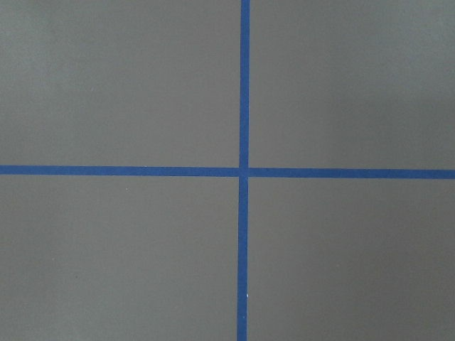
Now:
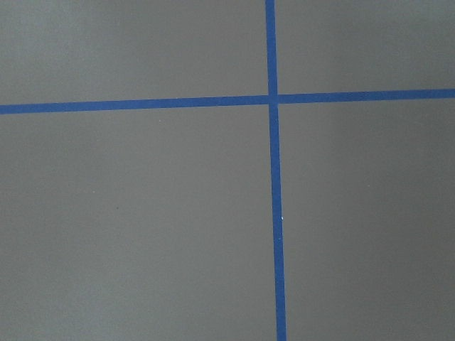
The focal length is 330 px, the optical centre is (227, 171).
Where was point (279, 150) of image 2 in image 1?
[247, 224]
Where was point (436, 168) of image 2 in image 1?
[405, 250]
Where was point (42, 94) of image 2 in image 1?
[8, 156]
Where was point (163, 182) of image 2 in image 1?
[127, 252]
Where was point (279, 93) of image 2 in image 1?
[249, 166]
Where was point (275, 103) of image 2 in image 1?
[245, 176]
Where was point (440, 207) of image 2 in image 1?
[409, 290]
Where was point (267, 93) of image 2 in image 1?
[238, 165]
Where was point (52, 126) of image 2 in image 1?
[17, 188]
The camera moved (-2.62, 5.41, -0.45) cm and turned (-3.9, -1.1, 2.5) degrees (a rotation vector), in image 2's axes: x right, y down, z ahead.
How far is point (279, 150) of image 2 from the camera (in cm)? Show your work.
Same point in image 1: (247, 224)
Lens distortion: small
Without the rotation = (247, 224) rotated by (3.9, 1.1, -2.5) degrees = (255, 200)
Shift in y = 200 - 150 = 50 px
Pixels from centre = 200 - 171 = 29 px
Depth = (focal length * move down - pixels from centre * move ahead) / shift = (330 * 5.41 - 29 * (-0.45)) / 50 = (1785.3 - (-13.05)) / 50 = 1798.35 / 50 = 36.0 cm
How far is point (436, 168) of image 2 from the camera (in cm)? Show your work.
Same point in image 1: (405, 250)
Lens distortion: small
Without the rotation = (405, 250) rotated by (3.9, 1.1, -2.5) degrees = (414, 219)
Shift in y = 219 - 168 = 51 px
Pixels from centre = 219 - 171 = 48 px
Depth = (focal length * move down - pixels from centre * move ahead) / shift = (330 * 5.41 - 48 * (-0.45)) / 51 = (1785.3 - (-21.6)) / 51 = 1806.9 / 51 = 35.4 cm
